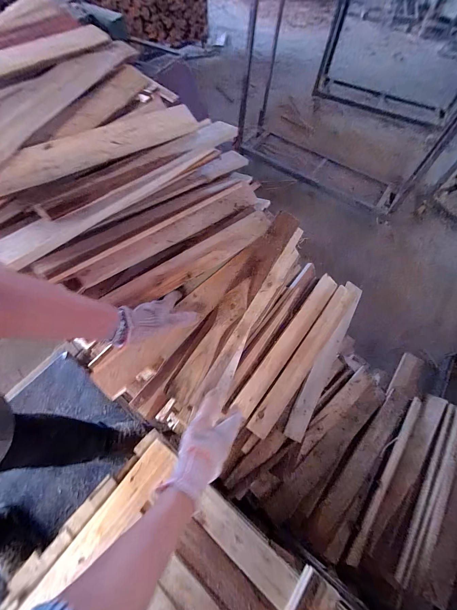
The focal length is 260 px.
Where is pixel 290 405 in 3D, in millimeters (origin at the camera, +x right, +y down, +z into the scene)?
(180, 291, 752)

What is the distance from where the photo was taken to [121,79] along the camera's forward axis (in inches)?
21.93

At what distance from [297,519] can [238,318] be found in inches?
23.55

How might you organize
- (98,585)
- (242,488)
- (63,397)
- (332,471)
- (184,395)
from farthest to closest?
(63,397) > (332,471) > (242,488) > (184,395) > (98,585)

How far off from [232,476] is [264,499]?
14.3 cm

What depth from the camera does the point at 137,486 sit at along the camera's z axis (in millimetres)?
549

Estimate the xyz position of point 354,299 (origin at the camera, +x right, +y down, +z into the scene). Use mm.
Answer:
(389, -17, 802)

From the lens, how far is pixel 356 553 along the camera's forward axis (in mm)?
696

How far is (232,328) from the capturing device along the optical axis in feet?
1.848

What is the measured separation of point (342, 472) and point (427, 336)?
1.675m

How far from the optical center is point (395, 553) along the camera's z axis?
2.315ft

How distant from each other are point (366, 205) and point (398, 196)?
263 millimetres

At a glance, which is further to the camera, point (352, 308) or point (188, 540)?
point (352, 308)

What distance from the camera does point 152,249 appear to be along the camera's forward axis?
0.550 meters

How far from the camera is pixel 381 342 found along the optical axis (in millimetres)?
1985

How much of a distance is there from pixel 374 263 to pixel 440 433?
1.761 m

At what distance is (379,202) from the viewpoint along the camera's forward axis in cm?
224.6

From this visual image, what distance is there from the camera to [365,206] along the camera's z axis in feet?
7.605

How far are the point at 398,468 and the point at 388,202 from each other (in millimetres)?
2203

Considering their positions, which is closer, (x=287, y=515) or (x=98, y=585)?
(x=98, y=585)

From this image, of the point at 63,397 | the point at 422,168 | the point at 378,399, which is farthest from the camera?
the point at 422,168

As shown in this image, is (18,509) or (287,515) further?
(18,509)

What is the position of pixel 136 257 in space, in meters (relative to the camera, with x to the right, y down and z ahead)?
(-0.188, -0.096, 0.531)
